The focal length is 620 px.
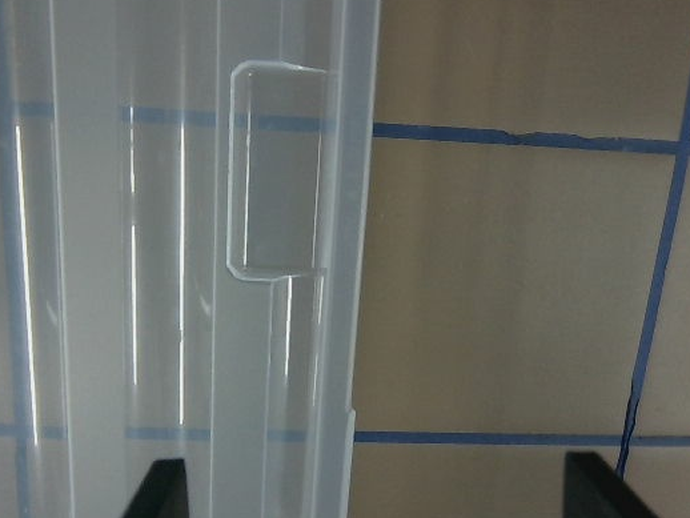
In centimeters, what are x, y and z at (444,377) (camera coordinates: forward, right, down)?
(48.8, 7.7, 9.2)

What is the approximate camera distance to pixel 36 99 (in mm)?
401

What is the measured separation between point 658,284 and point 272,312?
0.297 m

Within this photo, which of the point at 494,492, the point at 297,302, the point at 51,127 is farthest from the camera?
the point at 494,492

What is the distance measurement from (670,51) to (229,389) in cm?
40.2

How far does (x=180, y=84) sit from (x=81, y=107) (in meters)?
0.067

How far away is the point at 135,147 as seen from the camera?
0.416 meters

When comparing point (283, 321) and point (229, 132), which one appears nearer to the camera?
point (229, 132)

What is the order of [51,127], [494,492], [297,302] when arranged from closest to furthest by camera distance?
[51,127] → [297,302] → [494,492]

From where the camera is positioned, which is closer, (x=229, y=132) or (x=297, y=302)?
(x=229, y=132)

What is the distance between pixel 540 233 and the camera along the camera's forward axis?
0.464 metres

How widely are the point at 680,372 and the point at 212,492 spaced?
0.388 meters

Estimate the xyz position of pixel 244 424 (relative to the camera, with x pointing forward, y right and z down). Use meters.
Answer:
(0.481, -0.078, 0.128)

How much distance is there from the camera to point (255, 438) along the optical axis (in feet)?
1.594

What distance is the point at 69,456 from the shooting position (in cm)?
47.3

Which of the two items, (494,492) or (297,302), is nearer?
(297,302)

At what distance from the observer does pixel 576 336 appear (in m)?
0.490

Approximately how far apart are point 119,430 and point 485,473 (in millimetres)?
294

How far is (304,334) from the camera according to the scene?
1.528 feet

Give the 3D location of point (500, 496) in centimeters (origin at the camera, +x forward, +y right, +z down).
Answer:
(52.3, 12.9, 19.7)

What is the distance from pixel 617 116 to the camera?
446 mm

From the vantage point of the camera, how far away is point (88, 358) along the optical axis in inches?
17.86

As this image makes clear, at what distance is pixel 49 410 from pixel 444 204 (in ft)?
1.088
